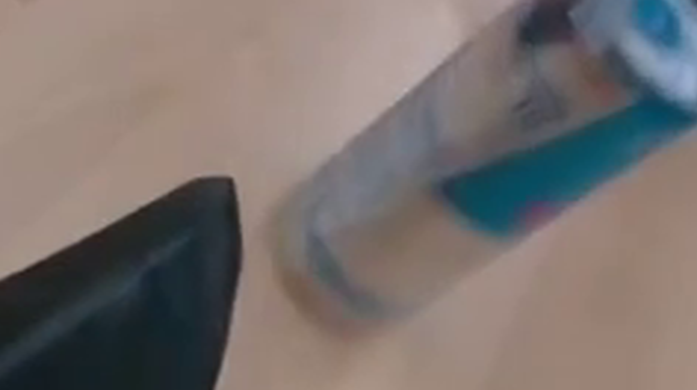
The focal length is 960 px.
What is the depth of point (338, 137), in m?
0.34
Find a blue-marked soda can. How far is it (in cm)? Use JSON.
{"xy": [592, 72], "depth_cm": 22.2}
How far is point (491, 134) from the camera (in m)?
0.23
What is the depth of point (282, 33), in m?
0.35
